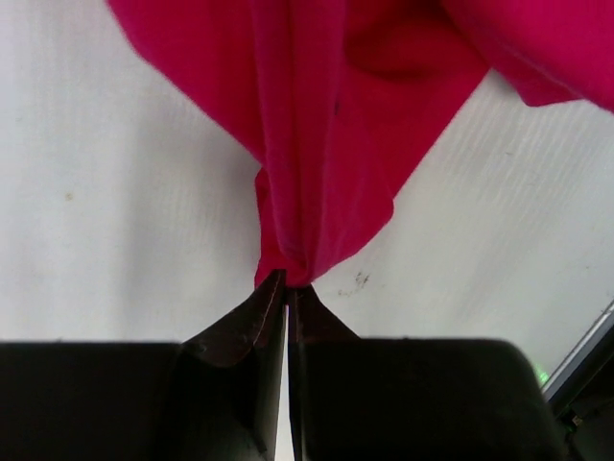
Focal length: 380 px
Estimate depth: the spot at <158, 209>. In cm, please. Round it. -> That's 16cm.
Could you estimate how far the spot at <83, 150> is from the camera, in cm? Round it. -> I'd say 14cm.
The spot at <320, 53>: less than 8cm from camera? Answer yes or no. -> no
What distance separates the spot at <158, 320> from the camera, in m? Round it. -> 0.18m, roughly.
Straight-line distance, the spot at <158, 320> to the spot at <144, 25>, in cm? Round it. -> approx 13cm
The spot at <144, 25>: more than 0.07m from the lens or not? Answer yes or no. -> yes
